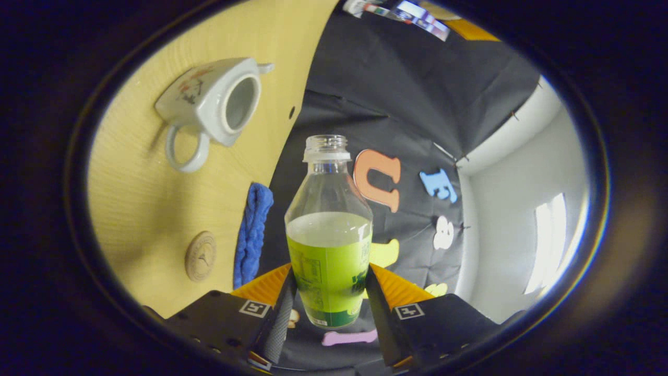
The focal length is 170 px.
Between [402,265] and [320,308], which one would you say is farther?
[402,265]

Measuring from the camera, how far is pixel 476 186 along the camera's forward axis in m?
2.320

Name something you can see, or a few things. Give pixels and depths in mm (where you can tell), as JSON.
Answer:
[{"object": "uncapped water bottle", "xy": [329, 250]}, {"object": "open teapot", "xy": [217, 102], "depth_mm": 70}, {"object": "table", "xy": [135, 208]}]

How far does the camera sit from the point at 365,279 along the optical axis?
0.111 meters

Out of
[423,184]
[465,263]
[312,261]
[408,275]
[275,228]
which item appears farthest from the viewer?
[465,263]

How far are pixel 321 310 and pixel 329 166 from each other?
0.410 feet

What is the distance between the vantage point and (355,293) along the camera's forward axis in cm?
10.3

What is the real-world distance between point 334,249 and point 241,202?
0.373 m

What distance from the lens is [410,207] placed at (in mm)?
892

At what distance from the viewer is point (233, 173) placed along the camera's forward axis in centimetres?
29.8

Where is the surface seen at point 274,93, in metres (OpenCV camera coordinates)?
(-0.170, -0.310, 0.367)

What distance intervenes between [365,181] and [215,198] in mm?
676

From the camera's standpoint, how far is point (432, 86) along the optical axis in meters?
0.716

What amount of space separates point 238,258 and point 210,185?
24.9cm

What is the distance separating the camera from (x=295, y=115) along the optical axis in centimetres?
74.8

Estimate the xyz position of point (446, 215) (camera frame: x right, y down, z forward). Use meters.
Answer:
(0.826, 0.195, 1.041)

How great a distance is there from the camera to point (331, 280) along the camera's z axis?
9.2cm

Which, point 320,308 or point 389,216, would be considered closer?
point 320,308
